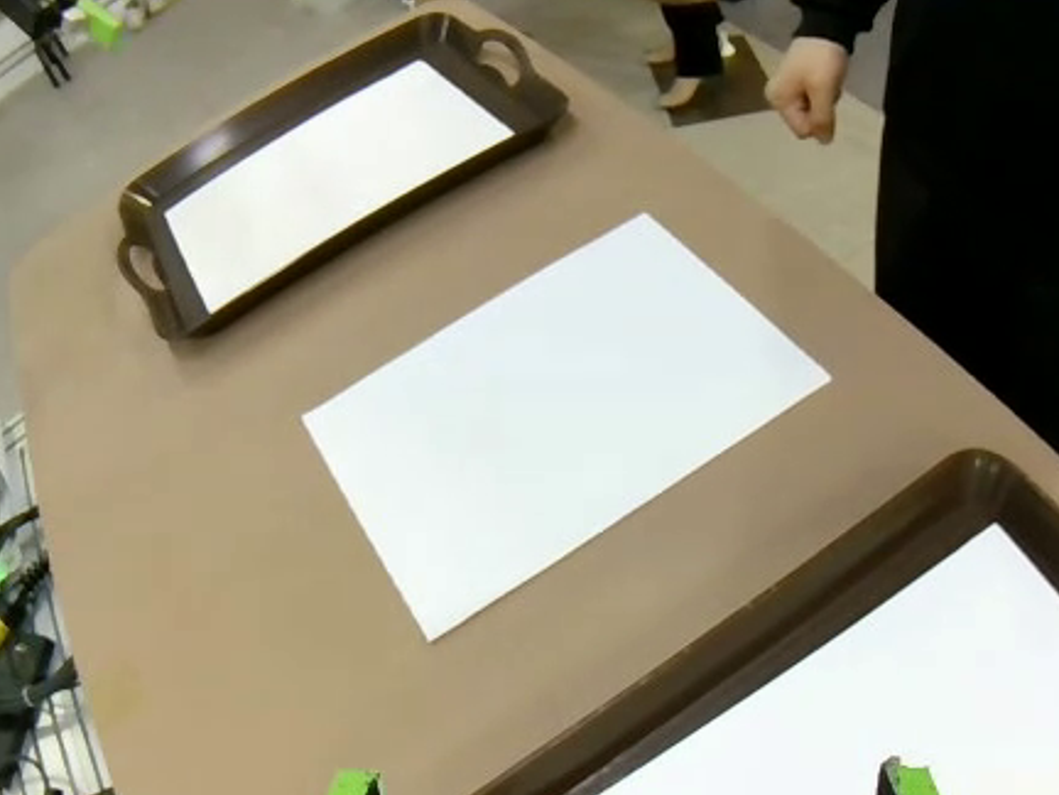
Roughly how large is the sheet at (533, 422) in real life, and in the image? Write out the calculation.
Actual size ≈ 29.3 cm
Opposite edges: (367, 529), (737, 293)
Apparent size = √((737 - 367)² + (529 - 293)²) = 439 px
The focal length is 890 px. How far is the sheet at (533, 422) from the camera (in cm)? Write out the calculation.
Depth = focal length · actual size / apparent size = 890 · 29.3 / 439 = 59.4 cm
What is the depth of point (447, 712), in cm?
47.6
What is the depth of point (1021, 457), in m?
0.500
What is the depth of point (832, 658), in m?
0.454
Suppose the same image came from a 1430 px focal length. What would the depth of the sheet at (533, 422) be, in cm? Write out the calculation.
Depth = focal length · actual size / apparent size = 1430 · 29.3 / 439 = 95.4 cm
